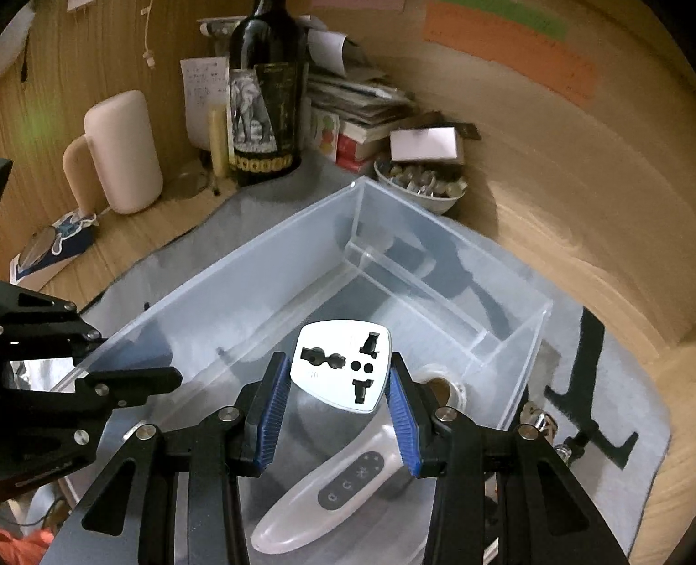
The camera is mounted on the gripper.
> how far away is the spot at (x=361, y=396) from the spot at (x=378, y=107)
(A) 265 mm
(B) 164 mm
A
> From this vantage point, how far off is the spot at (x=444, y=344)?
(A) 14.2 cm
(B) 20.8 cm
B
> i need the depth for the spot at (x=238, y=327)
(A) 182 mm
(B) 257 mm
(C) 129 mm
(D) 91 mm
A
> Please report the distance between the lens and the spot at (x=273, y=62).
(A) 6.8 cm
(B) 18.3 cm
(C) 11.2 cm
B
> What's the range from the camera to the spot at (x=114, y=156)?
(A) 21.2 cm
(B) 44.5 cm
A
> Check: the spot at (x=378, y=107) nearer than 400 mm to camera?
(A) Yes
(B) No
A
